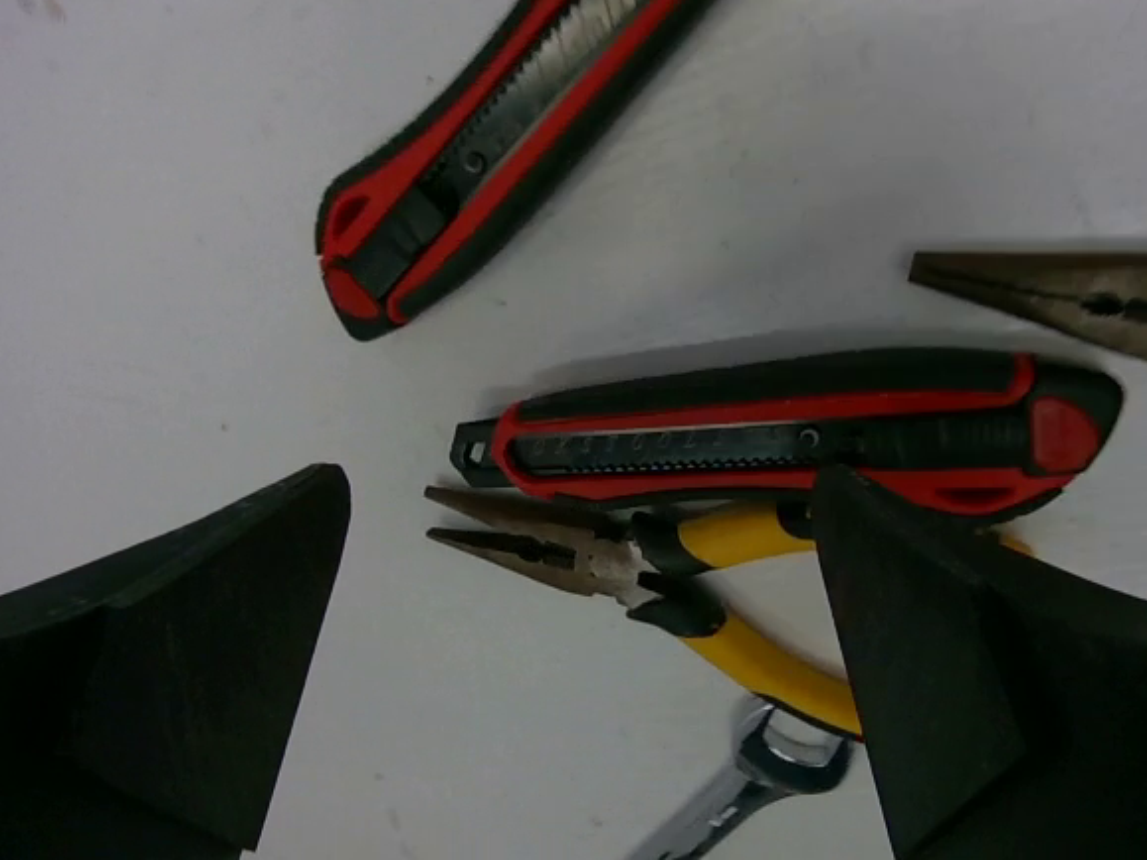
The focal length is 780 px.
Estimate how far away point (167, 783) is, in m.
0.090
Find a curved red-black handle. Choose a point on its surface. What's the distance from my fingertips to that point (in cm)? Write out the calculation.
Where the fingertips would meet: at (576, 480), depth ≈ 14.9 cm
Curved red-black handle: at (401, 240), depth ≈ 18.9 cm
Ahead = object depth − fingertip depth = 18.9 − 14.9 = 4.0 cm
Right of the fingertips ≈ -4.5 cm
Down from the fingertips ≈ -5.4 cm
Distance = √(ahead² + right² + down²) = √(4.0² + (-4.5)² + (-5.4)²) = 8.1 cm
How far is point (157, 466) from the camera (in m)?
0.277
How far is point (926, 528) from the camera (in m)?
0.106
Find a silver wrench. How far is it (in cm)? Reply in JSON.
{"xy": [771, 765], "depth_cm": 22.8}
